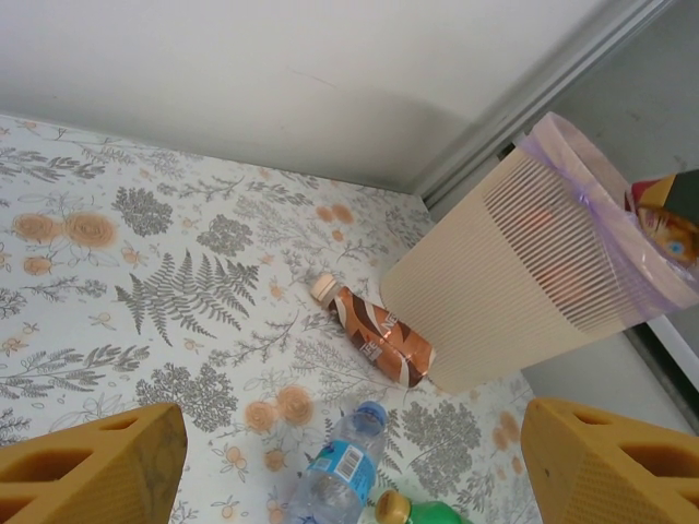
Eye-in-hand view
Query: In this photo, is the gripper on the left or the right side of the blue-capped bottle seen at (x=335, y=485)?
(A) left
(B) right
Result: B
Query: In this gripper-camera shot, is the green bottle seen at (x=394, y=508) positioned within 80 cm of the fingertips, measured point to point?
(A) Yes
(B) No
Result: A
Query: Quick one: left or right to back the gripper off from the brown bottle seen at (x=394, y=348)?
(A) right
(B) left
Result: B
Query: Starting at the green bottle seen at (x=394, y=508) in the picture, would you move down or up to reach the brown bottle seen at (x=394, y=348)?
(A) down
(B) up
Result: B
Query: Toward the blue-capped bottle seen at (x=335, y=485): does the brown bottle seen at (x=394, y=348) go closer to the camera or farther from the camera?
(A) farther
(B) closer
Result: B
